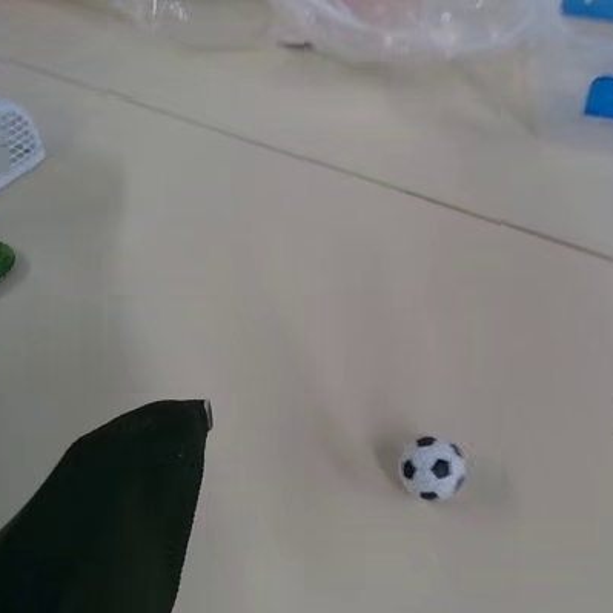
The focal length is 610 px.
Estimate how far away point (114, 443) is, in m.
0.08
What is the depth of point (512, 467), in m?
0.21
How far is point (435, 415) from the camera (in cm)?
23.0
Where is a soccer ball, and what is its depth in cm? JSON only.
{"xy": [430, 464], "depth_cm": 20.3}
